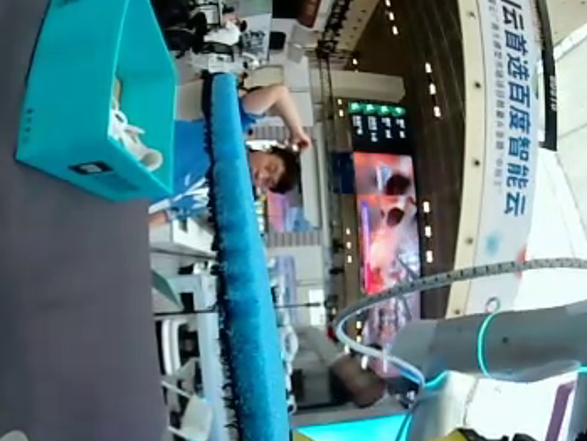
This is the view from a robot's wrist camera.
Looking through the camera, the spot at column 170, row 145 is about 0.73 m away.
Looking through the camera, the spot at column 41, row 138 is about 0.36 m away.
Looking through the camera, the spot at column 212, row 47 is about 5.08 m away.
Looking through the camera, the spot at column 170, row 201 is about 1.42 m away.
